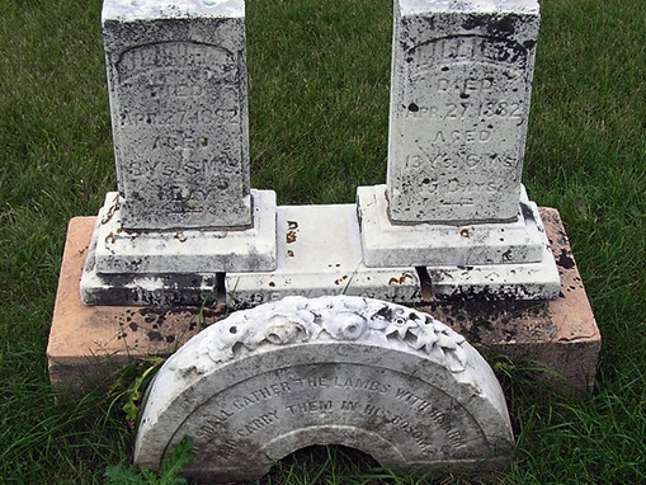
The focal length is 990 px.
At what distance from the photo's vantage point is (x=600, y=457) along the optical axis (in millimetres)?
2940

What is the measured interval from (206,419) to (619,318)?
1534 mm

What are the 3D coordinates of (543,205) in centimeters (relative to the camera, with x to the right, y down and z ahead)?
(92, -16, 413)

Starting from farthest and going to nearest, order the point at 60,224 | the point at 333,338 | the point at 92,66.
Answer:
the point at 92,66, the point at 60,224, the point at 333,338

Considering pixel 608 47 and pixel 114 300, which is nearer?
pixel 114 300

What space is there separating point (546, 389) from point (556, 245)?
598 mm

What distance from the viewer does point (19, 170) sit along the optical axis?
4386 mm

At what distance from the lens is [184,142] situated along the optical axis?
3.05m

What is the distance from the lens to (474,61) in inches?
115

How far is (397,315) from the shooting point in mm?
2668

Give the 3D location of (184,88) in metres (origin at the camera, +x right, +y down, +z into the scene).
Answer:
(-0.41, -0.46, 2.94)

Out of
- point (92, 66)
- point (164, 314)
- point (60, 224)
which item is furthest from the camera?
point (92, 66)

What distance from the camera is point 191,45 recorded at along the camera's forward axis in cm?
286

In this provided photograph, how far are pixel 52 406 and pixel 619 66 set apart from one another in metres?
3.44

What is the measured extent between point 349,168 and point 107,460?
6.11 ft

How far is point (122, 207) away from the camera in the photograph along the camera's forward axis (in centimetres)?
317

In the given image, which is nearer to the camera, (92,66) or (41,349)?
(41,349)

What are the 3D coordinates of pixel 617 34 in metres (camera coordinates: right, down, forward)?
(1.62, -1.14, 5.41)

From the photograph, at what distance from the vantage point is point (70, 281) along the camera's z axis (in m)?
3.34

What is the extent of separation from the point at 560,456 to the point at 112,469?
1326 millimetres

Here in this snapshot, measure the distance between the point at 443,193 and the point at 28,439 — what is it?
150 centimetres

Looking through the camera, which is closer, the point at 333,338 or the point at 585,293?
the point at 333,338

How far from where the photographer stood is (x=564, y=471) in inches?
114
